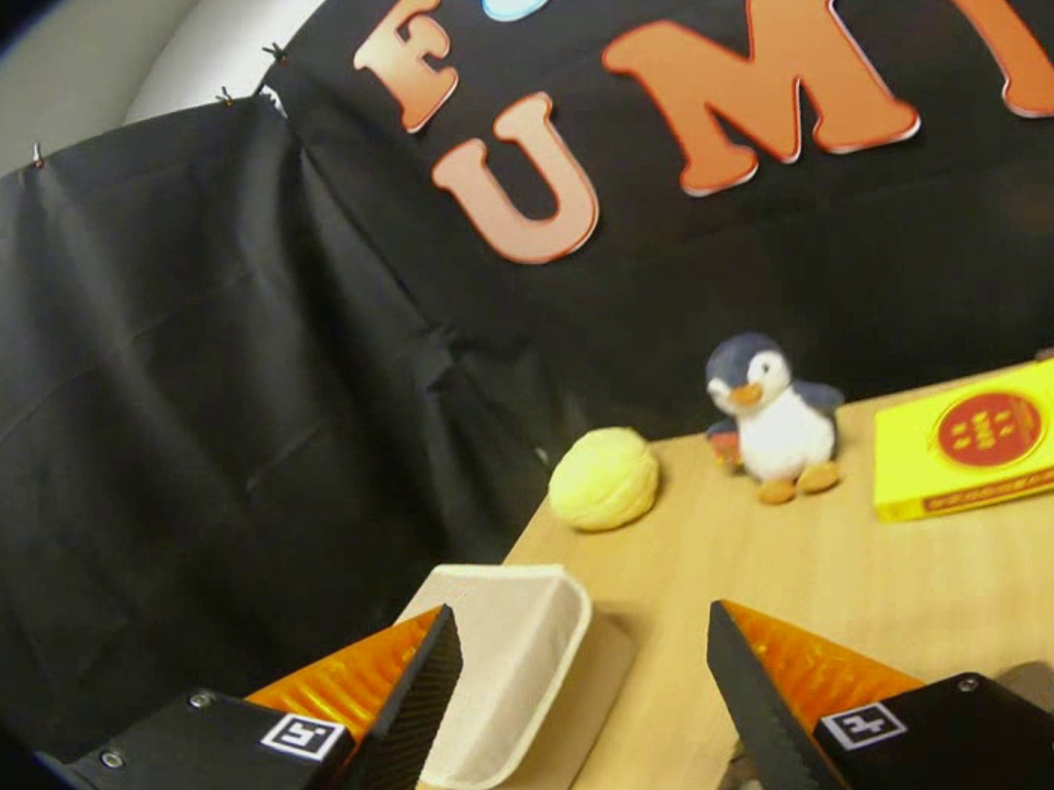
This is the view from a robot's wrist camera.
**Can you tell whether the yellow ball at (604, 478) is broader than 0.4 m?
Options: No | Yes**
No

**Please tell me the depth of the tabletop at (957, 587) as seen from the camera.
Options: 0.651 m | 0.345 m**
0.345 m

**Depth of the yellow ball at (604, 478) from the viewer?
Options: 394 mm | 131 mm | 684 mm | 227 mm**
684 mm

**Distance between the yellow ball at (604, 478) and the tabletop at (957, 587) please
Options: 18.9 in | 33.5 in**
18.9 in

